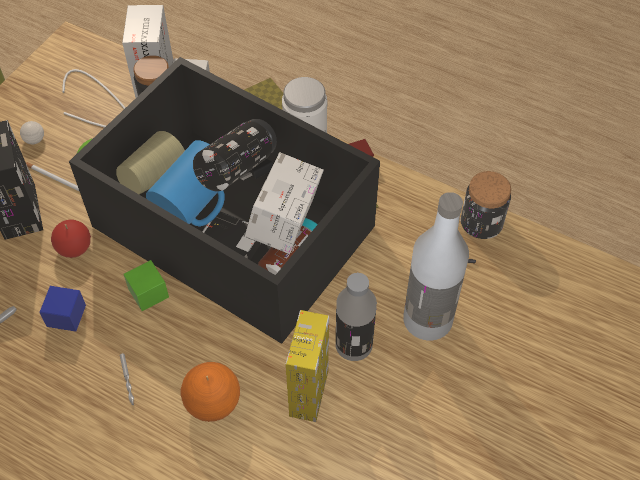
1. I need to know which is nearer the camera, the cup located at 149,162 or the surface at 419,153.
the cup located at 149,162
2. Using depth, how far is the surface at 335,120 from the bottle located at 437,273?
1.33 meters
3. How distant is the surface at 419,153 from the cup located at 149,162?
1.15 meters
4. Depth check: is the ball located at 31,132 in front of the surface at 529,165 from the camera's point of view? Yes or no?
yes
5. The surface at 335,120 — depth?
2.52 meters
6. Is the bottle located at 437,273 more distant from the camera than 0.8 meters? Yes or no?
yes
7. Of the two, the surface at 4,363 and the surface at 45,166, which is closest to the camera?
the surface at 4,363
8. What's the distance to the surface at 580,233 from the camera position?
2.31 meters
